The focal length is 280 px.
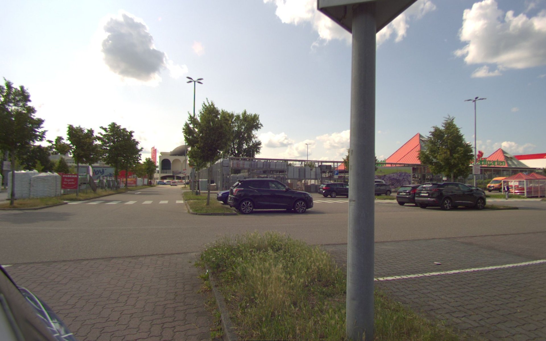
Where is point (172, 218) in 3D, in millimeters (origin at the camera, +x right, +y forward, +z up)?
(-3751, 11049, -1857)

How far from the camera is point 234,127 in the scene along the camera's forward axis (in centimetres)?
1598

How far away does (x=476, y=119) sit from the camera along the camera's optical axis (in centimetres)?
3687

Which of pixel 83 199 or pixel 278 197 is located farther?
pixel 83 199

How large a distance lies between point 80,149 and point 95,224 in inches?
568

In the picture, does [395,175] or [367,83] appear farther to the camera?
[395,175]

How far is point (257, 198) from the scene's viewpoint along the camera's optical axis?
12724 millimetres

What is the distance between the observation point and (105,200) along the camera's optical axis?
21.1m

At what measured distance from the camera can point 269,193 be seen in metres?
13.0

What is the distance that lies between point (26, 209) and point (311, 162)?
35011 millimetres

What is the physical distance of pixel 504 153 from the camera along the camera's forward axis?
7372cm

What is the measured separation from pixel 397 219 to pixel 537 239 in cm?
429

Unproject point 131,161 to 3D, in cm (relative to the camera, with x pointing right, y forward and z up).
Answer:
(-1972, 4086, 114)

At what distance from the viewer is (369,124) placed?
231 cm

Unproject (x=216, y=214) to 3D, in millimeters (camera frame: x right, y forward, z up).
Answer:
(-2186, 11829, -1831)

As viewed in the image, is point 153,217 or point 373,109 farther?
point 153,217

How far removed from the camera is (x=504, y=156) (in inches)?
2857

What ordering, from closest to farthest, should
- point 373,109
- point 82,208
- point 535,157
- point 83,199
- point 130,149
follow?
point 373,109 → point 82,208 → point 83,199 → point 130,149 → point 535,157

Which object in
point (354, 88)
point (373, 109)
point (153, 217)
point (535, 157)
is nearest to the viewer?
point (373, 109)

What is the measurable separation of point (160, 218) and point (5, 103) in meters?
8.62

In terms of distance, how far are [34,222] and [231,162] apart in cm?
3004

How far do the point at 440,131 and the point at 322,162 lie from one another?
23364 millimetres

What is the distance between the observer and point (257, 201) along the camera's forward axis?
12.7 m
